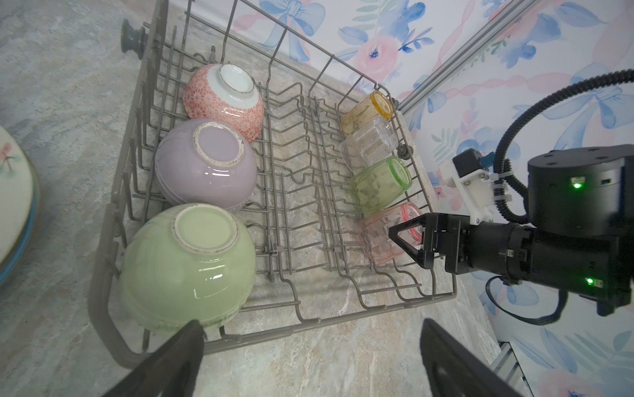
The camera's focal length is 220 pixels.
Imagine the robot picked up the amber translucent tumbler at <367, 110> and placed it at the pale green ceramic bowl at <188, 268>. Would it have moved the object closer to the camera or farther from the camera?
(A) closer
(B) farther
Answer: A
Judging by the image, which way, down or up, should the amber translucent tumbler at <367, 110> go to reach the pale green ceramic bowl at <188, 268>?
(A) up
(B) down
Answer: B
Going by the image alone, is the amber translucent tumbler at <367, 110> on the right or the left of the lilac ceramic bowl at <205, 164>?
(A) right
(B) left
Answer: A
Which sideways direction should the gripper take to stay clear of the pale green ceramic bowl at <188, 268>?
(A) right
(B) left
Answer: A
